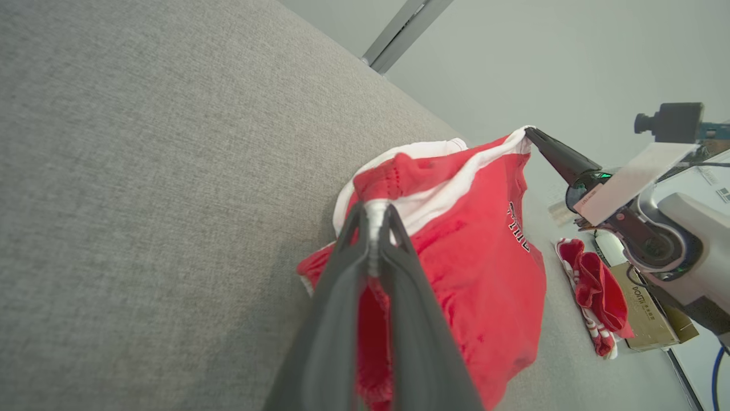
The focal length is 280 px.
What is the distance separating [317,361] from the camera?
0.174 feet

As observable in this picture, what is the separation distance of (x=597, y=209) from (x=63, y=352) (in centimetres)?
32.4

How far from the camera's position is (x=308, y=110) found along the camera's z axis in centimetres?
20.1

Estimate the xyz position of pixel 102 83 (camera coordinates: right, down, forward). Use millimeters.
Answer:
(-118, -50, 119)

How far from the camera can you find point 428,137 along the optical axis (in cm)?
32.9

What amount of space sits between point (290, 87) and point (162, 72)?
0.081 m

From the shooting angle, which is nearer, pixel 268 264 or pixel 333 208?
pixel 268 264

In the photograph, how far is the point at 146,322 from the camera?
93 millimetres

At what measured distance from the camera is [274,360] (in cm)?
11.3

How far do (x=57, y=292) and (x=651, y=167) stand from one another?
339 mm

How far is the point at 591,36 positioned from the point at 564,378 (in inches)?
30.09

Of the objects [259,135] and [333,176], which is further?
[333,176]

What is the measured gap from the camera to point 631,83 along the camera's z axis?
74.9 cm

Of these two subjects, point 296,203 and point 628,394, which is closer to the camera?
point 296,203

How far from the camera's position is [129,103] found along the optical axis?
4.84 inches

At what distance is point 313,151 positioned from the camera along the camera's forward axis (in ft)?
0.604

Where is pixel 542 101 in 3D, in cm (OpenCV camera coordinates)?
(51.3, -27.0, 79.3)
